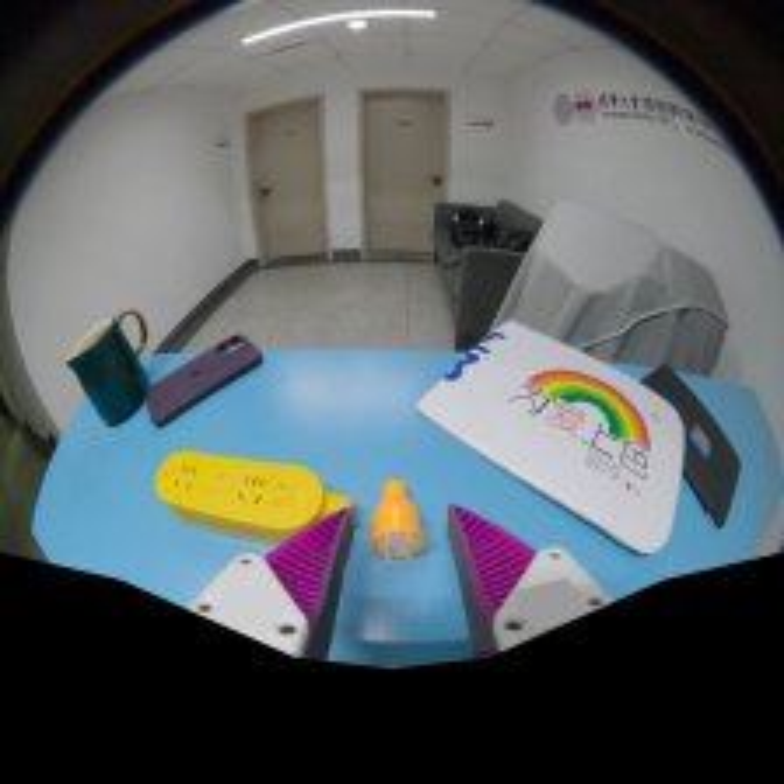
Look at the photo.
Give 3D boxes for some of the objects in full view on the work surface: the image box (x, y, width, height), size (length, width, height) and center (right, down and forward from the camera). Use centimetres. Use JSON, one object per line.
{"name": "orange plug", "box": [371, 480, 56, 80], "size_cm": [5.1, 3.3, 4.0], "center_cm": [0.6, 9.0, 19.5]}

